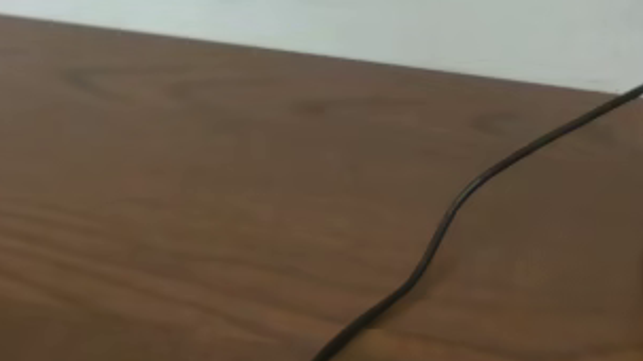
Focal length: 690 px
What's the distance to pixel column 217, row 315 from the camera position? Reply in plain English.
0.346m from the camera.

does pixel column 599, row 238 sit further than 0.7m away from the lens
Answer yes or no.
No.

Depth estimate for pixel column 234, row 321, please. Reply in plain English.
About 0.344m from the camera.

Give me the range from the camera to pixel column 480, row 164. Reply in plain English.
The depth is 0.475m.

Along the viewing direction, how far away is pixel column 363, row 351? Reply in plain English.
I'd say 0.328m.

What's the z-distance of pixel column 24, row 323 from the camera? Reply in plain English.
Its depth is about 0.342m.

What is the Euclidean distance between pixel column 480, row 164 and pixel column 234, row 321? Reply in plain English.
Straight line: 0.217m.

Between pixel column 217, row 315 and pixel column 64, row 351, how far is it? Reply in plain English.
They're about 0.070m apart.

